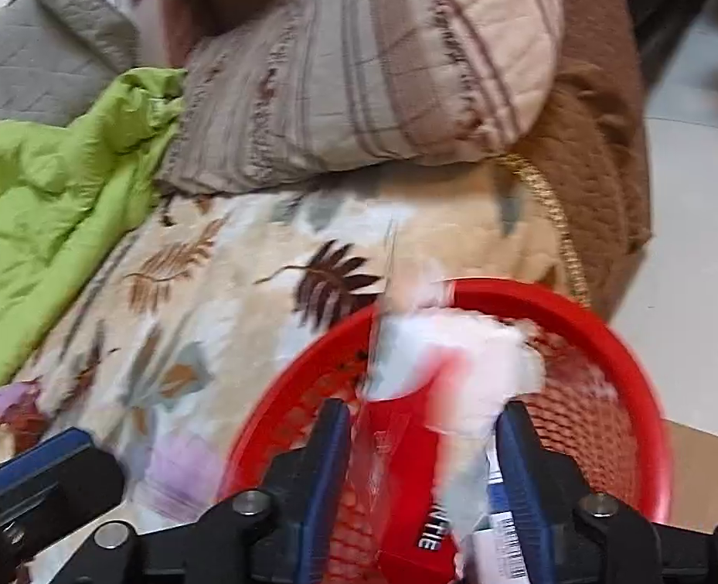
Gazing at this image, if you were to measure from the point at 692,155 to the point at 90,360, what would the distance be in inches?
42.59

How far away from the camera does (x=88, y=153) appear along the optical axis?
0.617 metres

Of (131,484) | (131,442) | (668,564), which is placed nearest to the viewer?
(668,564)

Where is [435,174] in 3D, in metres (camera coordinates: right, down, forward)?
(0.056, -0.087, 0.341)

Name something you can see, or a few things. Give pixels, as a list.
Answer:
- torn red-and-white packet [422,451]

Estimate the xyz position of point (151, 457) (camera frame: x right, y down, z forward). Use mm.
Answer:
(-149, 114, 297)

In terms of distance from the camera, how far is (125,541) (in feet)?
0.225

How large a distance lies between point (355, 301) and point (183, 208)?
39.4cm

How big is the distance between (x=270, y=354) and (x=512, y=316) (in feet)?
0.524

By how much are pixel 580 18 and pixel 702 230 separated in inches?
20.56

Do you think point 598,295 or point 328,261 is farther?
point 598,295

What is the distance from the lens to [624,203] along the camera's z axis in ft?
1.291

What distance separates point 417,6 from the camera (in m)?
0.261

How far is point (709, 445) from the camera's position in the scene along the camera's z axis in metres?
0.249

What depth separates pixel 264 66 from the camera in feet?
1.616

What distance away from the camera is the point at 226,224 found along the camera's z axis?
0.488 metres

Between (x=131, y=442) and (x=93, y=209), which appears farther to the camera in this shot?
(x=93, y=209)

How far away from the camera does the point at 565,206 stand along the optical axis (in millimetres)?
337
